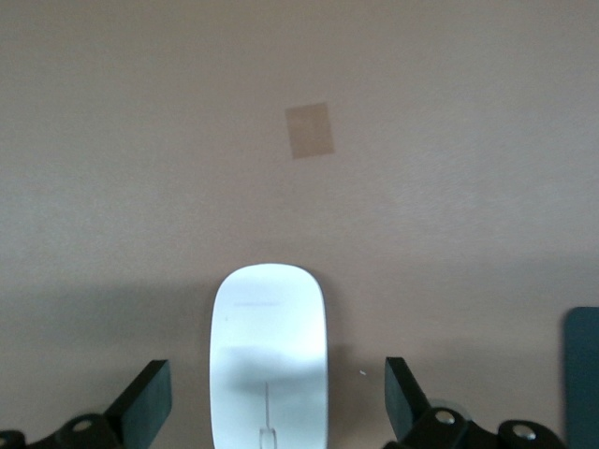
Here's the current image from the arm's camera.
Point (416, 29) has a depth from the camera of 206 millimeters.
The small white oval mouse near (270, 352) has a depth from the camera of 178 millimeters.
Point (356, 282) has a depth from the camera of 199 millimeters.
Point (165, 67) has a depth from the camera of 208 millimeters.
Point (316, 42) has a depth from the camera of 207 millimeters.
